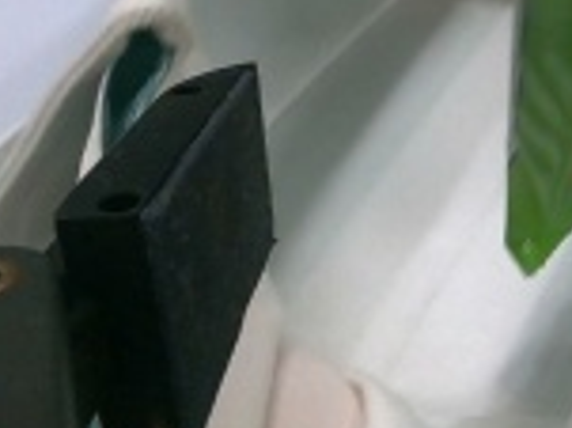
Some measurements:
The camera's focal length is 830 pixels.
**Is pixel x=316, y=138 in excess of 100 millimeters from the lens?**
yes

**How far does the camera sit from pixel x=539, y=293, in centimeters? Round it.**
It's about 26 centimeters away.

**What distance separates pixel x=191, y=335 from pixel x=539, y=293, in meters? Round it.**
About 0.19 meters apart.

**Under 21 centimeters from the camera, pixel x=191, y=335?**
yes

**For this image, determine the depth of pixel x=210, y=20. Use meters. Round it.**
Roughly 0.24 meters.

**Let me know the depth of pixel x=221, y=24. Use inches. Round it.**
About 10 inches from the camera.

